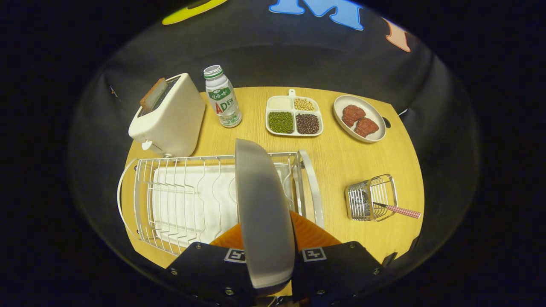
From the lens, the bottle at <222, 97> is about 10 inches away.
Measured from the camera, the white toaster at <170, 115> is 8 inches away.
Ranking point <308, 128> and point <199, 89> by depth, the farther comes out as point <199, 89>.
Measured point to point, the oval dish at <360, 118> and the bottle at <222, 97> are 16 inches apart.
